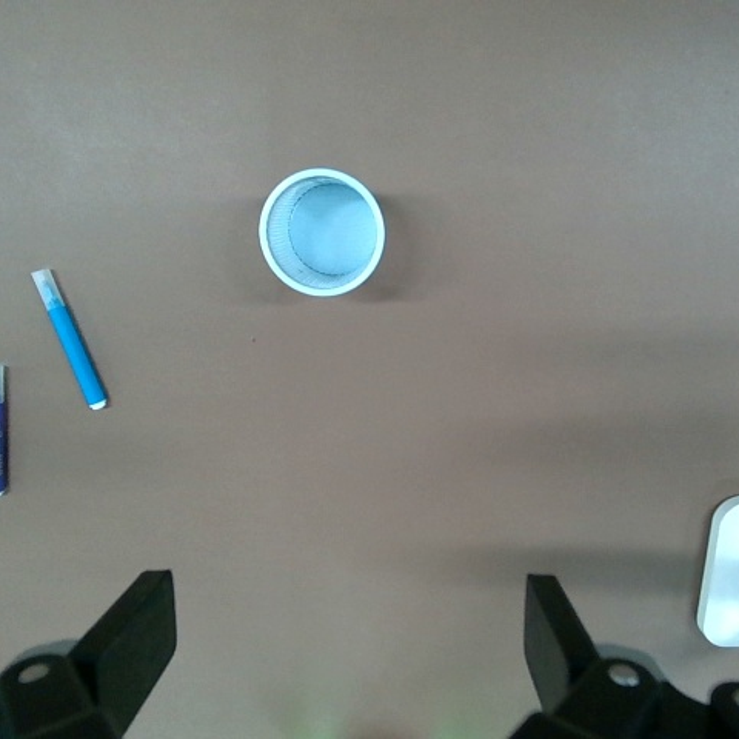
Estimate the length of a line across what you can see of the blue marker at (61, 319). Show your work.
Actual span ≈ 13.2 cm
Opposite edges: (40, 271), (100, 408)
Span in the image = sqrt((100 - 40)^2 + (408 - 271)^2) = 150 px
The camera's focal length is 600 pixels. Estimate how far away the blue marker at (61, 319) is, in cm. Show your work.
Depth = focal length * actual span / span in the image = 600 * 13.2 / 150 = 52.8 cm
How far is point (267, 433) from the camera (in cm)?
56.9
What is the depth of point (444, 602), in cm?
61.8
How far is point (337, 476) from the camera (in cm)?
58.1
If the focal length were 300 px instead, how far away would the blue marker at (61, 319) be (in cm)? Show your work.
Depth = focal length * actual span / span in the image = 300 * 13.2 / 150 = 26.4 cm
